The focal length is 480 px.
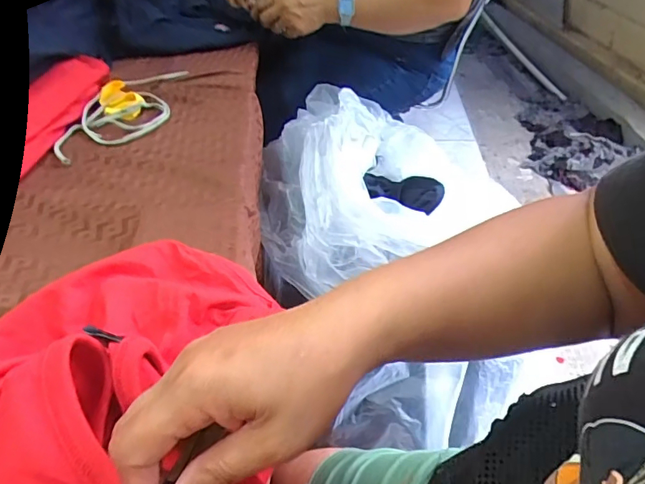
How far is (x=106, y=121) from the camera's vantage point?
62.3 centimetres

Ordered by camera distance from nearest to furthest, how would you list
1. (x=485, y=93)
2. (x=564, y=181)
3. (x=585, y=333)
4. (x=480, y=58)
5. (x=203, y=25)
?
(x=585, y=333)
(x=203, y=25)
(x=564, y=181)
(x=485, y=93)
(x=480, y=58)

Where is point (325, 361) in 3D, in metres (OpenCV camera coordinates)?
(0.001, 0.053, 0.212)

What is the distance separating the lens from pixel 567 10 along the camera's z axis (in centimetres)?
245.4

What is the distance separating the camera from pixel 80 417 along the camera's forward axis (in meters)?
0.242

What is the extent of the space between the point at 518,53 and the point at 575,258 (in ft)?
8.703

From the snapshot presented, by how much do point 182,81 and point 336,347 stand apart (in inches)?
25.08

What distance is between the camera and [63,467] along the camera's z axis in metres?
0.233

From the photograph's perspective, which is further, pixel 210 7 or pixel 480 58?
pixel 480 58

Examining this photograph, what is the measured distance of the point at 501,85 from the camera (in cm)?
230.7

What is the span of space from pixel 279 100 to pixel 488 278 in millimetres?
843

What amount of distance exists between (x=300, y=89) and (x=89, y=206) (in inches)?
23.99

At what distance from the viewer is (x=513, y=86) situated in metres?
2.289

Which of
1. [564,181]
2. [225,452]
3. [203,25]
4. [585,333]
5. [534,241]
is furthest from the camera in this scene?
[564,181]

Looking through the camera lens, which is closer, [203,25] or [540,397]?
[540,397]

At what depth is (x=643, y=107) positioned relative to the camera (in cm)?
192.9

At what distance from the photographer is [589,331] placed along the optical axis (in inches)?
11.69

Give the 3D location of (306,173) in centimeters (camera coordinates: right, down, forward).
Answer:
(-2.1, -9.1, 63.7)

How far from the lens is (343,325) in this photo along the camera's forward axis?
223 mm

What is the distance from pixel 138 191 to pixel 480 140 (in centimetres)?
160.6

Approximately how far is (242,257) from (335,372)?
0.232m

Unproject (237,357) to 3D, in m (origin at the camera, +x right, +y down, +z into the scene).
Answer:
(-0.036, 0.049, 0.205)

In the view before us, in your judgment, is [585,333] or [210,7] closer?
[585,333]
